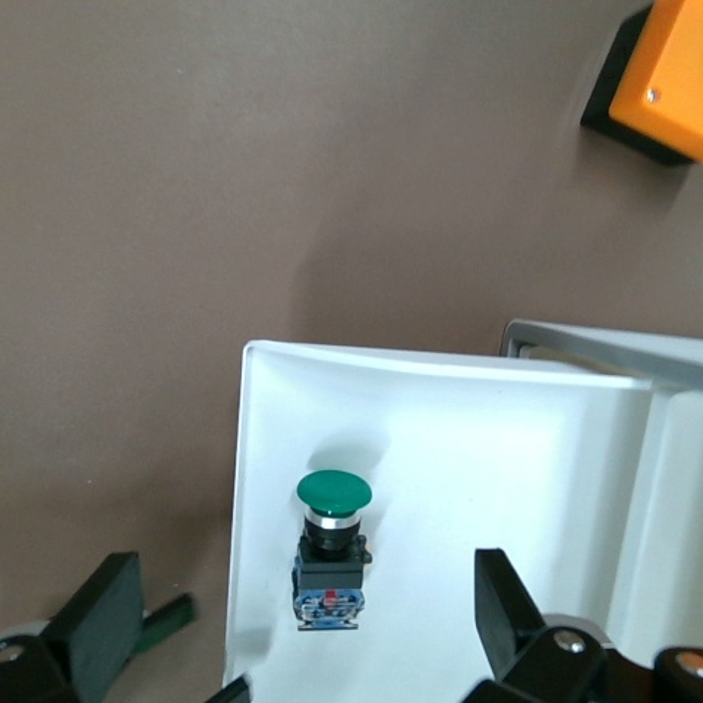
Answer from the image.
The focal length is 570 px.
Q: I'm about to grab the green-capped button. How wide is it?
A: Maybe 3.7 cm.
